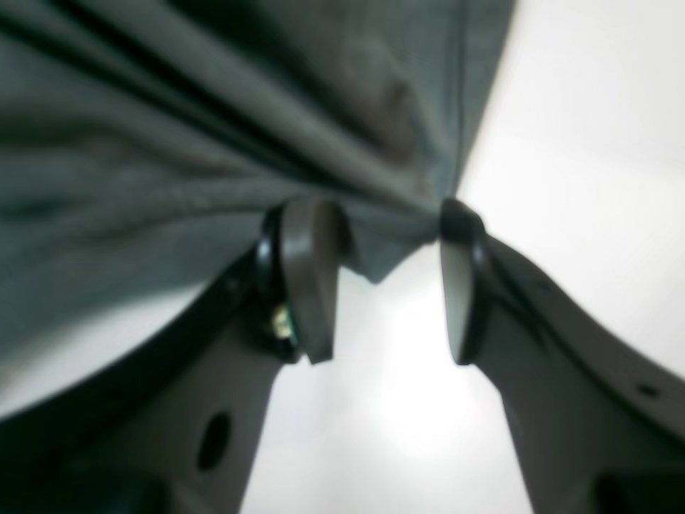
Query: Is pixel (272, 261) nearer the camera than pixel (276, 463) is? (yes/no)
Result: yes
Query: Along the viewing direction, how far away is pixel (607, 52)?
Result: 0.12 m
Query: From the viewpoint of this shot, is pixel (417, 324) under 0.1 m away? (yes/no)
Result: no
Query: Give the depth of pixel (609, 165) relative to the camera.
Result: 0.13 m
Query: distance from camera to pixel (418, 451)?
Result: 0.16 m
Query: Determine whether pixel (633, 233) is positioned at a distance of less than 0.3 m from the camera. (yes/no)
Result: yes
